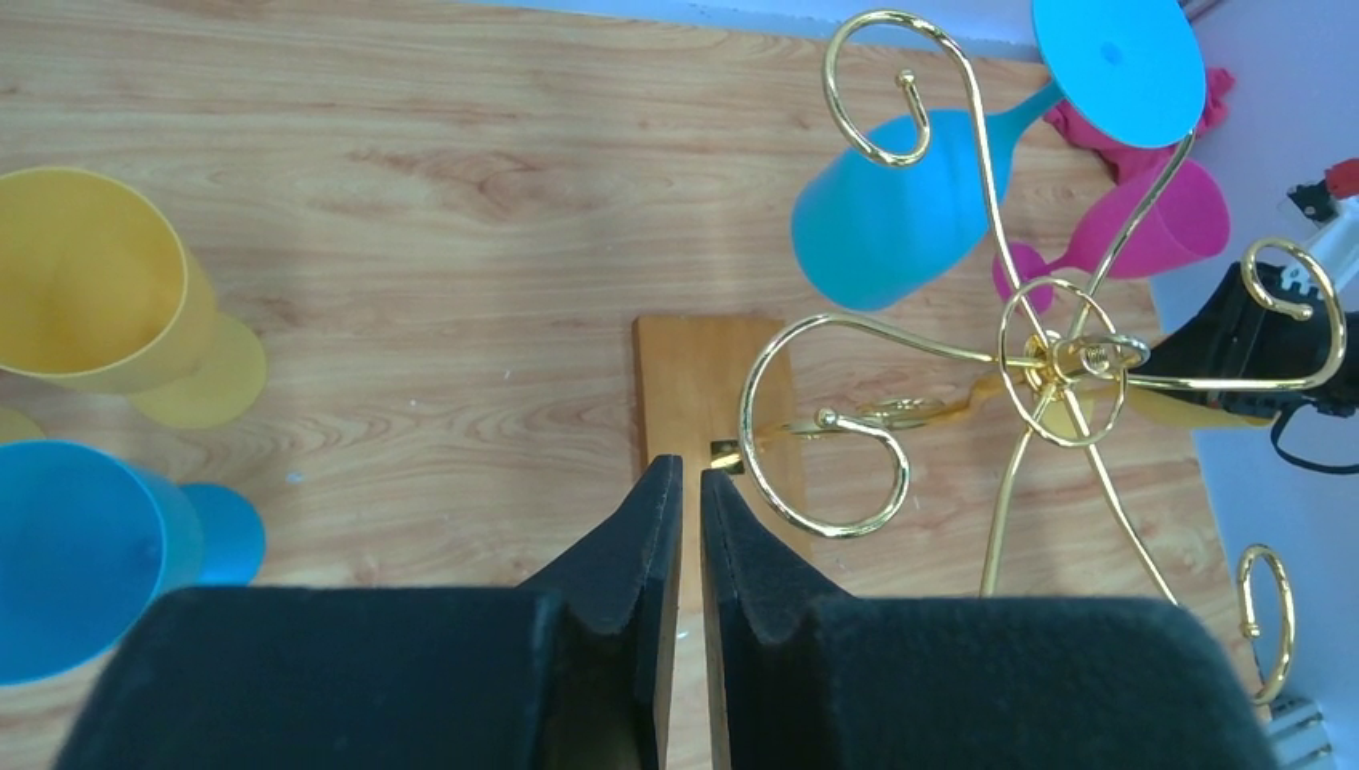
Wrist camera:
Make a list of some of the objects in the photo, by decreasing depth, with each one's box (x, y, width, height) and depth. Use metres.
- pink cloth: [1045, 67, 191, 114]; 0.726 m
- wooden board: [635, 316, 178, 300]; 0.505 m
- wooden board: [0, 0, 1252, 672]; 0.483 m
- yellow plastic goblet: [0, 407, 45, 37]; 0.377 m
- yellow plastic goblet: [0, 168, 266, 260]; 0.328 m

